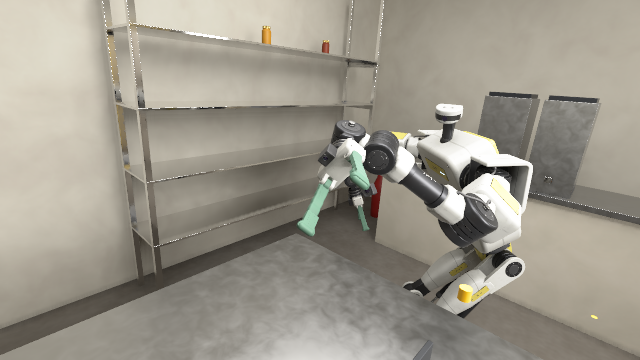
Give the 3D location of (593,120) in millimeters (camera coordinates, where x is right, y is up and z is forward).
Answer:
(1685, 367, 1957)

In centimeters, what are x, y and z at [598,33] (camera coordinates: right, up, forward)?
(231.0, 121.5, 263.5)

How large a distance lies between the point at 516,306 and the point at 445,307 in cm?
139.4

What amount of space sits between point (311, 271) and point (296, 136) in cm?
229.2

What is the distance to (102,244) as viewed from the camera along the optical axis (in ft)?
7.234

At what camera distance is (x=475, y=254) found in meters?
1.539

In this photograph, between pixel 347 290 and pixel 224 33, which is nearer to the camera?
pixel 347 290

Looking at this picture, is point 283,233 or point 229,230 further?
point 283,233

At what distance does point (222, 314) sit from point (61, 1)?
196.5 cm

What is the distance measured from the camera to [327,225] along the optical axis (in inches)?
139.26

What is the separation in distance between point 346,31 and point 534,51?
183.3 centimetres

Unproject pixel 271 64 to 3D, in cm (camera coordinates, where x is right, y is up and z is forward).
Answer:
(-43.8, 104.2, 286.7)

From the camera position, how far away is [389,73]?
3.976 m

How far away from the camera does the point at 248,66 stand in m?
2.700

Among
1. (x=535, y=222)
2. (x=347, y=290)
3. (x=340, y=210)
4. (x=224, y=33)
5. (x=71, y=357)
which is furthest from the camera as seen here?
(x=340, y=210)

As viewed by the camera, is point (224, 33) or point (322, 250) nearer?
point (322, 250)

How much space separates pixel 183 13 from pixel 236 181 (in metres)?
1.373

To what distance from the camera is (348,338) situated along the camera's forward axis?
0.878 metres

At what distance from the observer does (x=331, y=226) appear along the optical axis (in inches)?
138.54

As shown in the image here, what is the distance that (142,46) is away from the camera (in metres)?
2.089

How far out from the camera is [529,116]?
7.283 feet

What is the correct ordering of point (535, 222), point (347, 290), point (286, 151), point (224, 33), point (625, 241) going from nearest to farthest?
point (347, 290) < point (625, 241) < point (535, 222) < point (224, 33) < point (286, 151)

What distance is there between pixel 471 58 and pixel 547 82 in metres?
0.744
